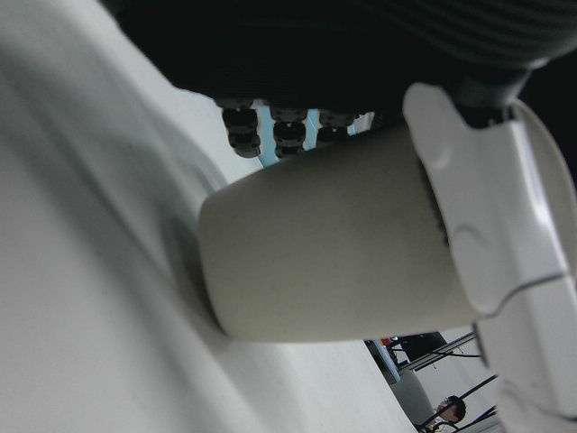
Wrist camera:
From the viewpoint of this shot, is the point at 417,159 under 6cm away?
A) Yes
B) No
B) No
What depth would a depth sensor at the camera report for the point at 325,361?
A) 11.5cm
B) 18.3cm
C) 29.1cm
C) 29.1cm
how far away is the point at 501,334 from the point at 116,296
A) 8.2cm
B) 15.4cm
A) 8.2cm
